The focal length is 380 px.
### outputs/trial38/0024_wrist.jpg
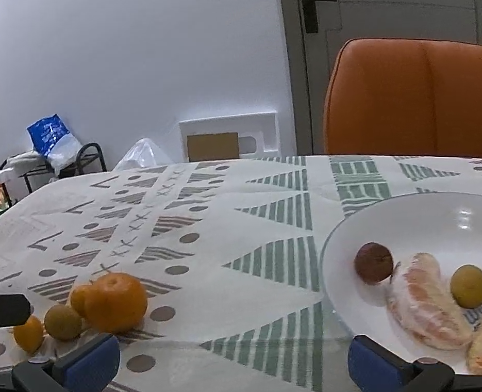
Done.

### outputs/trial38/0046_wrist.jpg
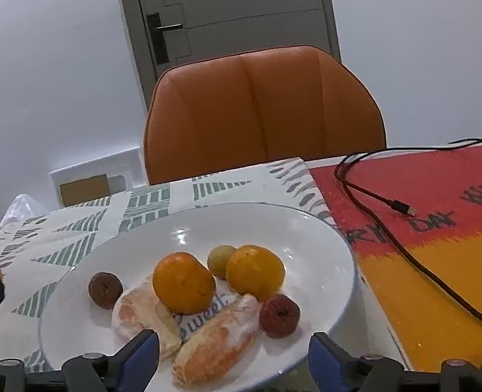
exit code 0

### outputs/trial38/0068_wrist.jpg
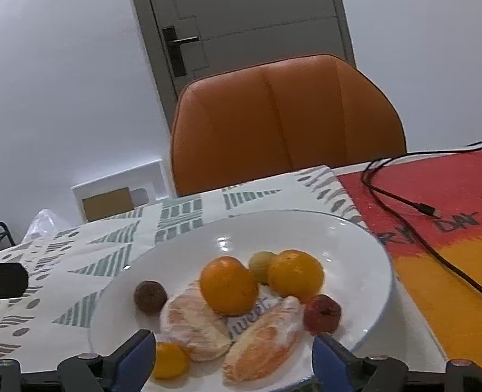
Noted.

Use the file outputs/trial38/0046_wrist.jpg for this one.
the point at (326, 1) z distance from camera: 1564 mm
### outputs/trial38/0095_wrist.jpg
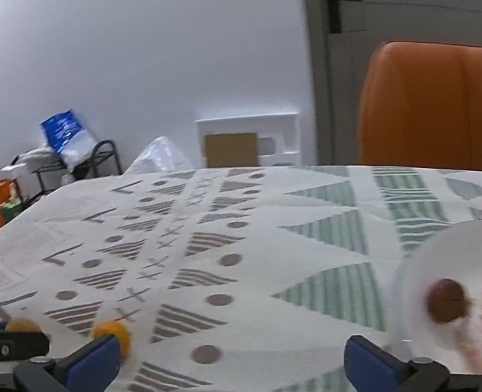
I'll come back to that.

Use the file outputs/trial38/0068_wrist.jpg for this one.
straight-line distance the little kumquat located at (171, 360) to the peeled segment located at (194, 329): 30 mm
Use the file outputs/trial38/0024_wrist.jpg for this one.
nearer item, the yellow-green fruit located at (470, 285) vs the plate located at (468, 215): the yellow-green fruit
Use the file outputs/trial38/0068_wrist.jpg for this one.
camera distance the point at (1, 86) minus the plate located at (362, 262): 1343 mm
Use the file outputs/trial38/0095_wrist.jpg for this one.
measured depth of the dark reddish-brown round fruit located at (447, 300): 193 mm
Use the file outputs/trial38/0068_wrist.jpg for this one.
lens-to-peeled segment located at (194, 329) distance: 239 mm
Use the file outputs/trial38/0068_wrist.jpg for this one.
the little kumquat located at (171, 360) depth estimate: 214 mm
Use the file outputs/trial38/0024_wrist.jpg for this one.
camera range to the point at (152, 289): 281 mm
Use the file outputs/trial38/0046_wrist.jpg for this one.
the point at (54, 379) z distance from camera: 79 mm
